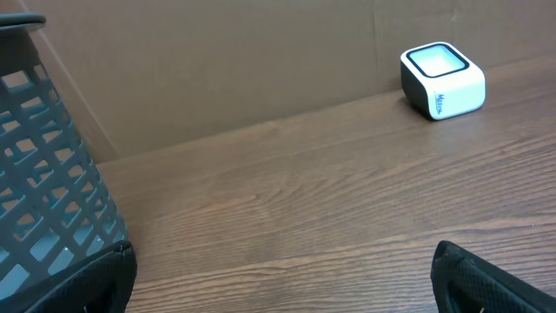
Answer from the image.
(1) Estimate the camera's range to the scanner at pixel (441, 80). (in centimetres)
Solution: 42.5 centimetres
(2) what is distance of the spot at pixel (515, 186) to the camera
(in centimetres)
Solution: 29.9 centimetres
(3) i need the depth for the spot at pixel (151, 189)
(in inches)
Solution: 20.0 inches
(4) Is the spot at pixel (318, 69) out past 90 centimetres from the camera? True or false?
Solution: false
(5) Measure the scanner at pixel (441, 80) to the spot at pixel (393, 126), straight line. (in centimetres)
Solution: 9.7 centimetres
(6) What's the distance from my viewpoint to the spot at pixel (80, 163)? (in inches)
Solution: 11.4 inches
